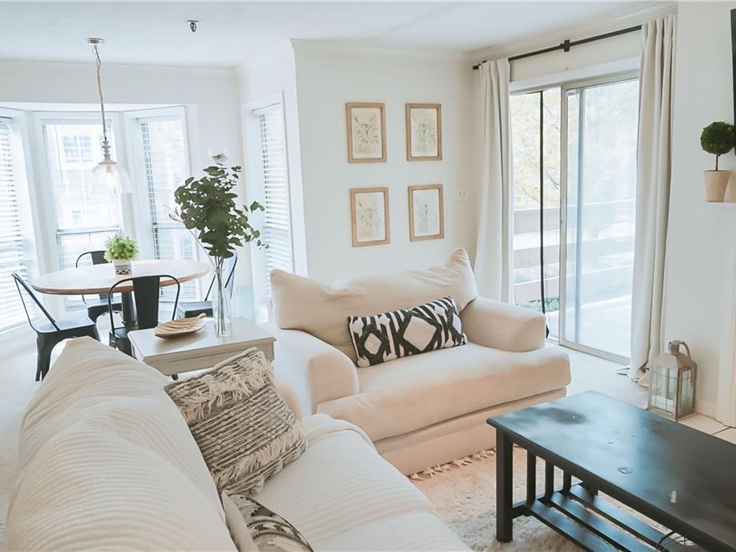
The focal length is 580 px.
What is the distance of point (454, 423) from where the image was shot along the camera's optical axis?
2.82 metres

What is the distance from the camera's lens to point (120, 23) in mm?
3796

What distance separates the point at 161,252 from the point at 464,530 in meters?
5.07

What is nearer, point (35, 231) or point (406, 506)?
point (406, 506)

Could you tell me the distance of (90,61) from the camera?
5.14 metres

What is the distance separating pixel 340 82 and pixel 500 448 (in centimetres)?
348

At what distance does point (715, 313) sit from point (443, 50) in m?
3.16

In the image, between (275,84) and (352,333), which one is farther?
(275,84)

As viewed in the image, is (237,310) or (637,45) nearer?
(637,45)

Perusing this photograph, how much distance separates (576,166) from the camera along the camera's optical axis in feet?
14.9

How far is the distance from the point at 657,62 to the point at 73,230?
5605 mm

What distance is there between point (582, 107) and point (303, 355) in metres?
3.13

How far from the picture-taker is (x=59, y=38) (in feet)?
13.6

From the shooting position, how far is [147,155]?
6227 mm

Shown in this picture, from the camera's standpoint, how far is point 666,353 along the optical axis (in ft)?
11.1

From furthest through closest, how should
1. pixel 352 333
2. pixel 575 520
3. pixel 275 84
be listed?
pixel 275 84, pixel 352 333, pixel 575 520

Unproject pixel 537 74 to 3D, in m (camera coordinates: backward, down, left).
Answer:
(-4.69, -1.65, -1.39)

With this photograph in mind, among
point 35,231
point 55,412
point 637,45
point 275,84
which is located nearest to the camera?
point 55,412

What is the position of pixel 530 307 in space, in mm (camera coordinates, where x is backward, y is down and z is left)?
(-5143, 283, -1462)

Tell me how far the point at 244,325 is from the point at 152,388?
57.6 inches

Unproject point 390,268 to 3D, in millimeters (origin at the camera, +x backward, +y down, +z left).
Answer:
(-5219, -66, -207)

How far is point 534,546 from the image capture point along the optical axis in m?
2.18

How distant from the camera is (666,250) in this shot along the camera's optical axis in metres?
3.72
